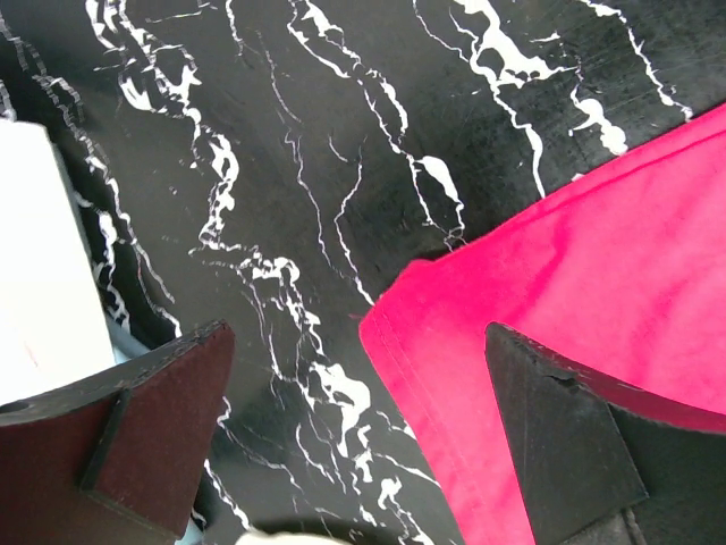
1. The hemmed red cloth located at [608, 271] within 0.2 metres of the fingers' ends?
yes
